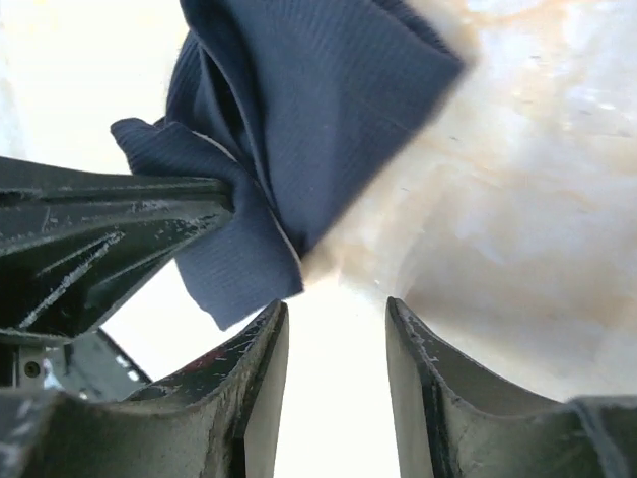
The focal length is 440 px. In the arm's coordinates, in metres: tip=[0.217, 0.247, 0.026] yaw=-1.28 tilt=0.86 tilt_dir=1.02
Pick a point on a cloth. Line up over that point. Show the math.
Cloth: at (312, 80)
Where the gripper would land: (366, 293)
Gap right in the image ≈ -0.009 m
Gap up in the image ≈ 0.073 m
Image right, in the arm's axes = (cos(yaw), sin(yaw)) = (cos(-1.28), sin(-1.28)) = (0.287, -0.958)
Image up, in the arm's axes = (-sin(yaw), cos(yaw)) = (0.958, 0.287)
Move = gap right * image right + gap up * image up = -0.009 * (0.287, -0.958) + 0.073 * (0.958, 0.287) = (0.067, 0.030) m
Target = tip + move = (0.217, 0.247) + (0.067, 0.030) = (0.284, 0.277) m
Length of the move = sqrt(0.067^2 + 0.030^2) = 0.073 m
Lined up before the move (within 0.02 m)? 0.073 >= 0.02, so no
